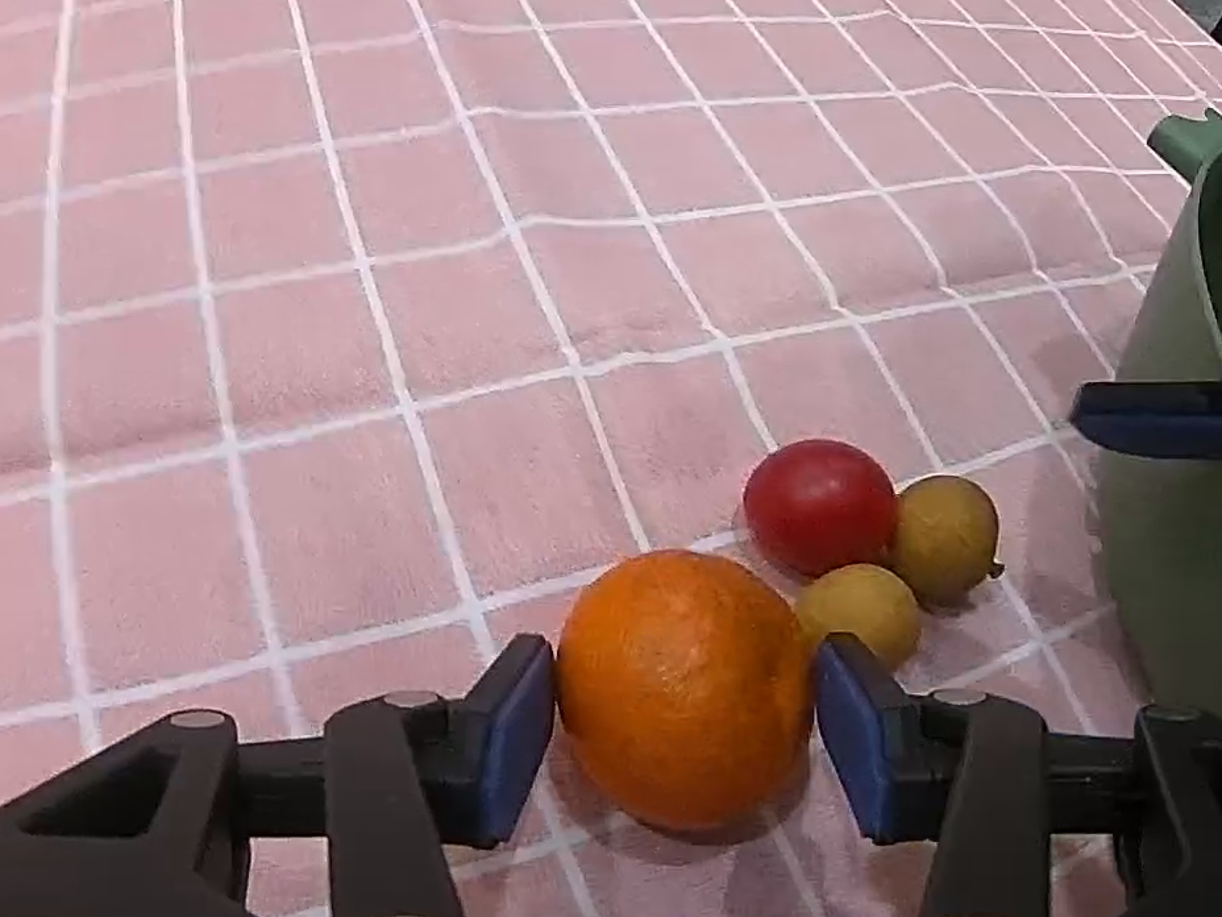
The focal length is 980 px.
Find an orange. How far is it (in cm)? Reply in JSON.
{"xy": [684, 691], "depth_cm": 14.0}
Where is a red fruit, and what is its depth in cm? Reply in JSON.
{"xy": [815, 506], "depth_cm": 19.3}
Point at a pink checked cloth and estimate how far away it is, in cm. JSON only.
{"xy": [429, 202], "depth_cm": 24.0}
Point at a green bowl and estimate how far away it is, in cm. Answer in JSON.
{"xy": [1192, 572], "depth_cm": 17.1}
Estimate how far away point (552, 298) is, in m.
0.231
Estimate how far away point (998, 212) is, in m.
0.299
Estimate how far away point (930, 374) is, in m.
0.249
